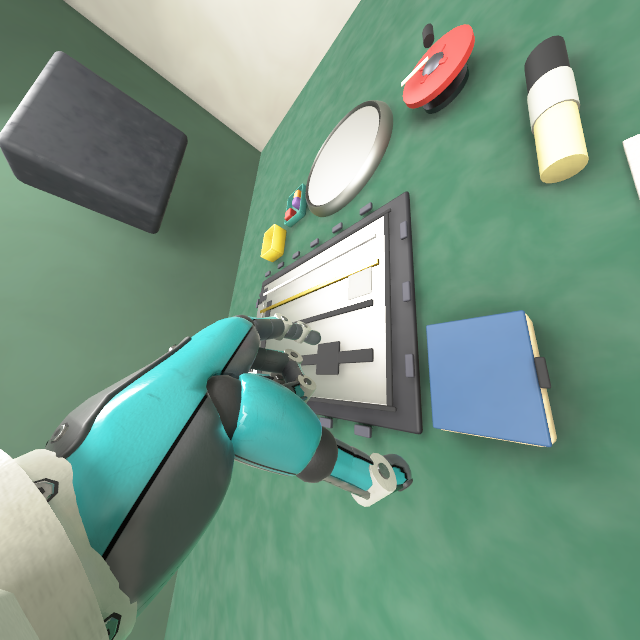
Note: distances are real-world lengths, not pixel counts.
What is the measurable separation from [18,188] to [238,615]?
5.925ft

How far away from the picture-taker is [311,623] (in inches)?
11.05

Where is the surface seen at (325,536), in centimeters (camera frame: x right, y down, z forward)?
(0.7, 28.2, 29.6)

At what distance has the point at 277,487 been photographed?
391 millimetres

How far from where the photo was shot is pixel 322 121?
2.056 feet

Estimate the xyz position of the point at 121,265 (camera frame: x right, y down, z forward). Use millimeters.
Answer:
(-1093, -300, 1252)

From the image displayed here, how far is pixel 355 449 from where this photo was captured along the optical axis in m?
0.071

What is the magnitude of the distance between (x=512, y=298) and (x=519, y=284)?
14mm

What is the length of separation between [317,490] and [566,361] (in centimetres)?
32.3

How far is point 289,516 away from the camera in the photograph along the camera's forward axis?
0.353 meters

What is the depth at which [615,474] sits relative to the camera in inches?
5.75

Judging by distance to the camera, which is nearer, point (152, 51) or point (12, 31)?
point (12, 31)

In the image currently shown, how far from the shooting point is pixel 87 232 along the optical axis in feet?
3.885

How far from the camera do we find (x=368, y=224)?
364 millimetres

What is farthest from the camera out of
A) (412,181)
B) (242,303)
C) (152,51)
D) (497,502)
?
(152,51)

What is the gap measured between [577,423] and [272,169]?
3.356ft

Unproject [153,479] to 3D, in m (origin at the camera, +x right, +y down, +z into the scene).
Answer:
(-0.026, 0.025, 0.036)

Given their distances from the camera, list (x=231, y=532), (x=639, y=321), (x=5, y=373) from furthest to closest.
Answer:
1. (x=5, y=373)
2. (x=231, y=532)
3. (x=639, y=321)

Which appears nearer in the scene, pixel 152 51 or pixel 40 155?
pixel 40 155

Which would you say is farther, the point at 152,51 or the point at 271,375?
the point at 152,51

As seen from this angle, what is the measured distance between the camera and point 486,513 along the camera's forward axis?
0.187 m

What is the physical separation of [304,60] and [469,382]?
2.140 metres

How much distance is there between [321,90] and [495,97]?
635 millimetres
